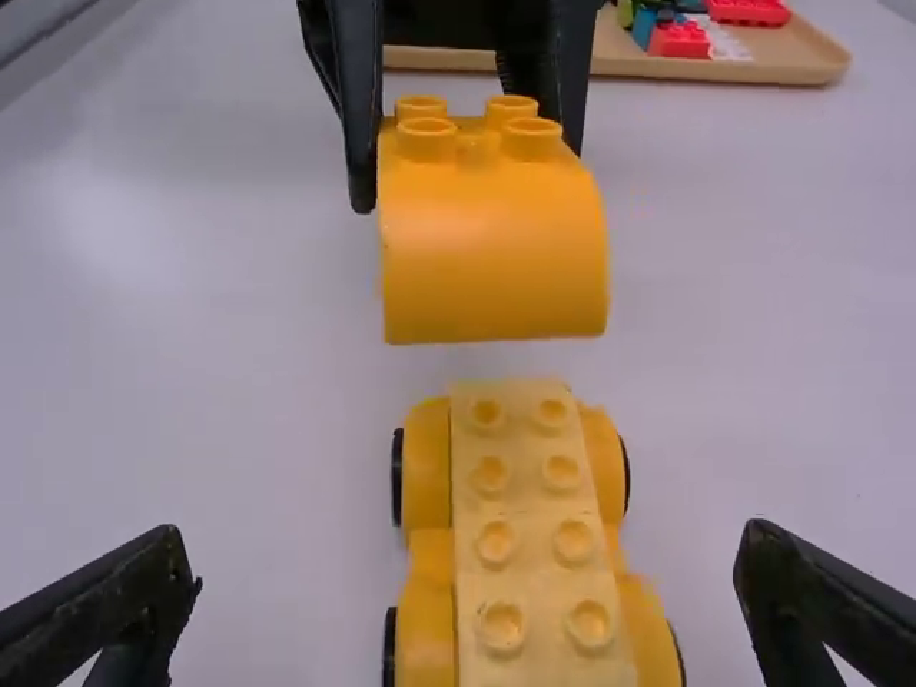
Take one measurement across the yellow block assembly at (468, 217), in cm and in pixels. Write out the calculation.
Real size ≈ 3.1 cm
Endpoints: (380, 221), (603, 211)
Apparent size = √((603 - 380)² + (221 - 211)²) = 223 px
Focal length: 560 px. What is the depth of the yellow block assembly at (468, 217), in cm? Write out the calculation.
Depth = focal length · real size / apparent size = 560 · 3.1 / 223 = 7.8 cm
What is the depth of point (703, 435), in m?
0.18
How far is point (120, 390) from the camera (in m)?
0.19
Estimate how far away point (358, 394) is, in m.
0.19
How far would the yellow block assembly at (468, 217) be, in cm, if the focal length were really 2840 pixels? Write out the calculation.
Depth = focal length · real size / apparent size = 2840 · 3.1 / 223 = 39.5 cm
